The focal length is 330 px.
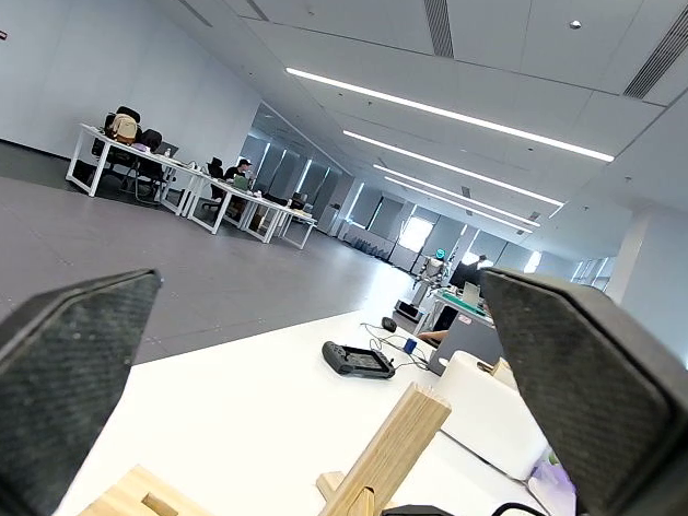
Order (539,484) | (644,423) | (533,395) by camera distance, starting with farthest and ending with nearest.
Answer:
(539,484) > (533,395) > (644,423)

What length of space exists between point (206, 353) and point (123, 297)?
1.856ft

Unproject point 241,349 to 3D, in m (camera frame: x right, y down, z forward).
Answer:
(-0.212, 0.188, 0.672)

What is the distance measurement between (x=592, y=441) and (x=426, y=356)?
1.208 metres

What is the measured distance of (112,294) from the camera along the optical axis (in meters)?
0.082

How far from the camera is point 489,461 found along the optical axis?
0.726m

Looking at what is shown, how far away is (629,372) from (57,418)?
115mm

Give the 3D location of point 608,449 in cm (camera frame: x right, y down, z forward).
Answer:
(5.2, 3.8, 6.5)

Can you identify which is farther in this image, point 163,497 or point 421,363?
point 421,363

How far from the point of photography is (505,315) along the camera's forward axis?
0.092 m

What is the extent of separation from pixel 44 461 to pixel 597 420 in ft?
0.376

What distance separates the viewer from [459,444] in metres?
0.752

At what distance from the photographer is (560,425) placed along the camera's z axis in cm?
7.5

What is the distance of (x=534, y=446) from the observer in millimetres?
696

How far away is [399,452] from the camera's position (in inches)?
10.77

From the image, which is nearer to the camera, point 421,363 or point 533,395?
point 533,395

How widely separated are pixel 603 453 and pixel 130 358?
0.115 m

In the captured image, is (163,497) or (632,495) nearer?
(632,495)

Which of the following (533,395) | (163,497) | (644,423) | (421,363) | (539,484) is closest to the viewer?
(644,423)

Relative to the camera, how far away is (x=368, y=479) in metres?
0.277

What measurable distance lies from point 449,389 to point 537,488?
0.250 metres

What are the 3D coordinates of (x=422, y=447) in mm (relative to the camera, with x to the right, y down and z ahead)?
(66, 160, 275)

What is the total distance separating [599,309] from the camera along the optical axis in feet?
0.223
